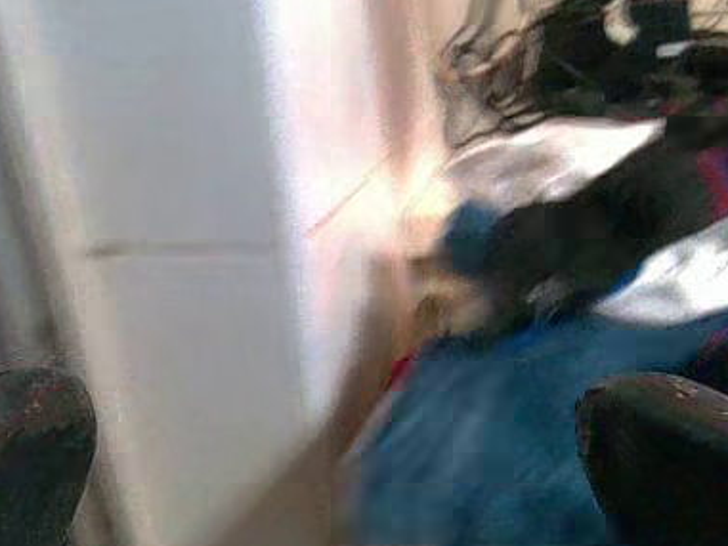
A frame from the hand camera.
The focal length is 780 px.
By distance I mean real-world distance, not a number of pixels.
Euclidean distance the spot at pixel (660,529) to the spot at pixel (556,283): 25.4 centimeters
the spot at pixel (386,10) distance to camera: 51.4 centimeters
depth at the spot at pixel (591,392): 10.1 centimeters
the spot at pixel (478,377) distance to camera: 32.3 centimeters
